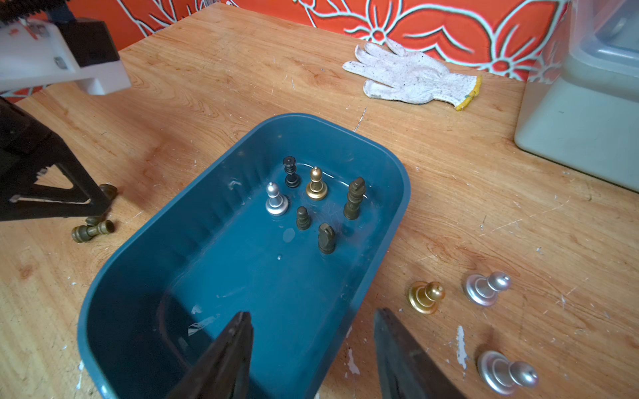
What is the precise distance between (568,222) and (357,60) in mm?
378

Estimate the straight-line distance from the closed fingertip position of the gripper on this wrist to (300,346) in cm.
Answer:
11.3

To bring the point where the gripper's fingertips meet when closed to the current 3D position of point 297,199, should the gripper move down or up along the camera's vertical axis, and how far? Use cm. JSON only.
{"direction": "up", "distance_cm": 4.5}

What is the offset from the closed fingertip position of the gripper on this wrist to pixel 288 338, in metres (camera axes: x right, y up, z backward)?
(-0.021, -0.063, -0.093)

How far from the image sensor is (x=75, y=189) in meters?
0.192

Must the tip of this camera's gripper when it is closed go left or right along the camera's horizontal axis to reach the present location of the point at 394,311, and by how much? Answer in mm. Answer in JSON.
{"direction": "right", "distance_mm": 72}

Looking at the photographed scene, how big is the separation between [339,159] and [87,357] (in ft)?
0.786

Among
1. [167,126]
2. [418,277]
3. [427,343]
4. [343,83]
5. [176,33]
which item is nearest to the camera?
[427,343]

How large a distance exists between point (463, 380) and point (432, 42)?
0.499 meters

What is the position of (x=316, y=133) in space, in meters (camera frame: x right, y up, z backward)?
(0.004, 0.063, -0.248)

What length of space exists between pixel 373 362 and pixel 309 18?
635 mm

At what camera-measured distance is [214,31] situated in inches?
20.97

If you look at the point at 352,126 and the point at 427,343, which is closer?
the point at 427,343

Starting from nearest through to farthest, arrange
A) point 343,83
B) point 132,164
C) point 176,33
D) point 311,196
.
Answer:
point 311,196, point 132,164, point 343,83, point 176,33

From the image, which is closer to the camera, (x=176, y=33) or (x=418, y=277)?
(x=418, y=277)

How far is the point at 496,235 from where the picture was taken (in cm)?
23.2

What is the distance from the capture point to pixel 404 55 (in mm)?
416

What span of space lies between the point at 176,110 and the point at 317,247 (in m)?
0.323

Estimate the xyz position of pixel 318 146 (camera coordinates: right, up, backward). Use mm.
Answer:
(7, 52, -259)

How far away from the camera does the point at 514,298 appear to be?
0.657ft

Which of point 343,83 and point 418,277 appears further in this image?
point 343,83

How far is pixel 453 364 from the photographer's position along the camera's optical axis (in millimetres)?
177

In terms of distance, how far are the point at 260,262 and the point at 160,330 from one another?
0.096m

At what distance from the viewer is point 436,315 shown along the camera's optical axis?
7.67 inches

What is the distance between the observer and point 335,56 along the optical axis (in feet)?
1.450

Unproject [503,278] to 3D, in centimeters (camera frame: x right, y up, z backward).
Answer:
(14.7, -6.0, -17.2)

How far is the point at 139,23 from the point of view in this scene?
55.3cm
